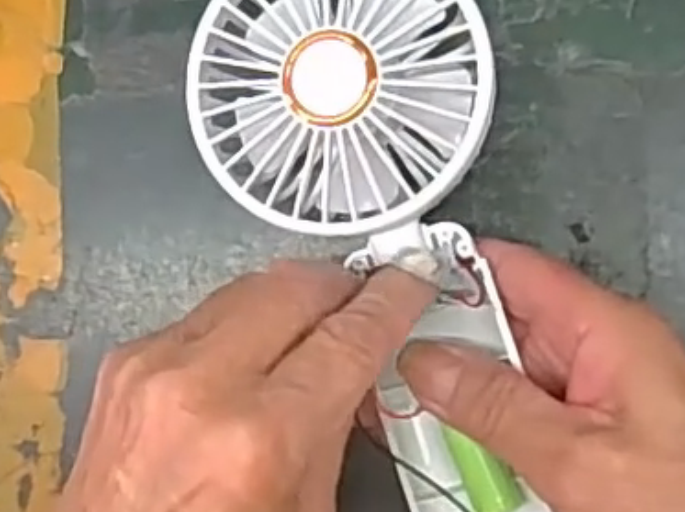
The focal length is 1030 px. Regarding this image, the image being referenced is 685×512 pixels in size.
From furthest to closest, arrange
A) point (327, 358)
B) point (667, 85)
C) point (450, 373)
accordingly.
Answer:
point (667, 85), point (450, 373), point (327, 358)

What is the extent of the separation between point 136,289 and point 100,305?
14mm

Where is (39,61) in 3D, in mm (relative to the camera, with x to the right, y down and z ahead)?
(-104, -67, 345)

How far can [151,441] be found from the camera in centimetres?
24.5

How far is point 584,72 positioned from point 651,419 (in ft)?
0.389

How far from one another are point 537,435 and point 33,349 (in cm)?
17.4

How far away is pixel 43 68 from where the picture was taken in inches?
13.55

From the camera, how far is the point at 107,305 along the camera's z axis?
1.132ft

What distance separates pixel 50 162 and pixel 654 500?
0.216 m

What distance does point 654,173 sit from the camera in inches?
12.98

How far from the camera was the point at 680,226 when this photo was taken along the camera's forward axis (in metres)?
0.328

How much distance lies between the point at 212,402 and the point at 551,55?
0.540 ft

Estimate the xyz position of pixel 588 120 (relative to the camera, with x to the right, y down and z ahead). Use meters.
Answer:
(0.077, -0.043, 0.331)

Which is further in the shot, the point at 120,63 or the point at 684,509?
the point at 120,63

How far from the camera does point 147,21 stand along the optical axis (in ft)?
1.128

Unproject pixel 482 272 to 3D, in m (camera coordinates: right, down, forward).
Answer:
(0.040, 0.005, 0.306)

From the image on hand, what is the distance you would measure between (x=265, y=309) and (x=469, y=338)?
0.081 m

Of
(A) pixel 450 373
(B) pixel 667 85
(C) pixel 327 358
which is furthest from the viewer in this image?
(B) pixel 667 85

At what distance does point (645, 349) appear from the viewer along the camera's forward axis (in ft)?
0.898

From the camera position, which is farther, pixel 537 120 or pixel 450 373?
pixel 537 120

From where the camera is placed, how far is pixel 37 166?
346 millimetres

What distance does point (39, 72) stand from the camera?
0.344m

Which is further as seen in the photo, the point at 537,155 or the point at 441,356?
the point at 537,155
